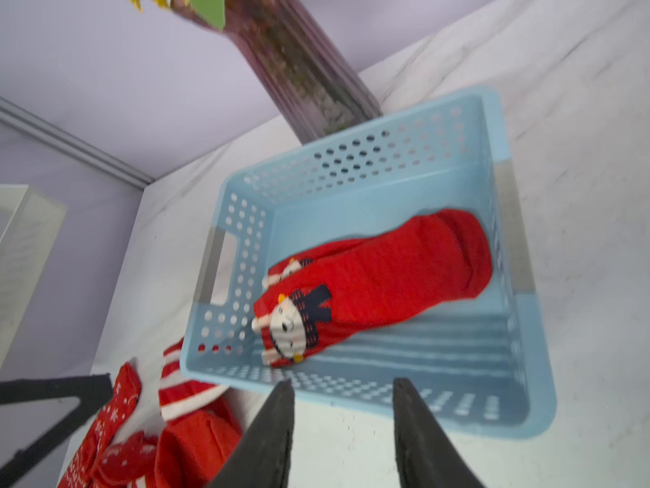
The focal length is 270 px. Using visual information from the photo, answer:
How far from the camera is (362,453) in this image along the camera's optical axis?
0.241 metres

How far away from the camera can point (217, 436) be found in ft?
0.957

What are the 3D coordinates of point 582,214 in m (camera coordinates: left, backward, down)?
(-0.208, -0.208, -0.022)

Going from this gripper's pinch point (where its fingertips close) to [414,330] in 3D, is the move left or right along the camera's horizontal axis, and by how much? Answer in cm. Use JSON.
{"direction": "right", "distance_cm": 7.7}

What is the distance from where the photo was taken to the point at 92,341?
1.869ft

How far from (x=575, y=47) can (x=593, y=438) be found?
31.7 centimetres

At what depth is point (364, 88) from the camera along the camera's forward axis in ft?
0.967

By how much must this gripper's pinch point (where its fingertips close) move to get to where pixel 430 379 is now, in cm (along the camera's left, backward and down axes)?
(-8.3, -13.2, 5.7)

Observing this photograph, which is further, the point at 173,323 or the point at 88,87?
the point at 88,87

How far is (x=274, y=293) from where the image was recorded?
321mm

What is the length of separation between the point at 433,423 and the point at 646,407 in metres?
0.201

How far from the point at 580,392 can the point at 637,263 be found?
0.310 ft

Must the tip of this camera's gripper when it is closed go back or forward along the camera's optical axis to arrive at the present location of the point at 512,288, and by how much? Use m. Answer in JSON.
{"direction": "forward", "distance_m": 0.055}

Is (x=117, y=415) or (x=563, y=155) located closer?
(x=563, y=155)

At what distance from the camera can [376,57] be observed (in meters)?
0.396

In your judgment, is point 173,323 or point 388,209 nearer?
point 388,209

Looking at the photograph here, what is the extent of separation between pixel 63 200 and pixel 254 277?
51.0 centimetres

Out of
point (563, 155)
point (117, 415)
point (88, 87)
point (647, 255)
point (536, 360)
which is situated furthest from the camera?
point (88, 87)

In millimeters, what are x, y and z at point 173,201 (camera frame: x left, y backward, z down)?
(315, -591, -83)

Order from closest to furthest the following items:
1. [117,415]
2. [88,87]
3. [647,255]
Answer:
[647,255], [117,415], [88,87]

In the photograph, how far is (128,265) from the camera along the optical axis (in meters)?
0.605

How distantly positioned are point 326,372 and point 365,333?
54 millimetres

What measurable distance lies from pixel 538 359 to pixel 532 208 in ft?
0.477

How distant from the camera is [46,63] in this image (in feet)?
1.511

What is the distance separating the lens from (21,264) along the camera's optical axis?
42.7cm

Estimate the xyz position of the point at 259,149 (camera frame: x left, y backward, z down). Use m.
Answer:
(0.112, -0.483, -0.154)

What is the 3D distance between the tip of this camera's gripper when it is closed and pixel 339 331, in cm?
18.9
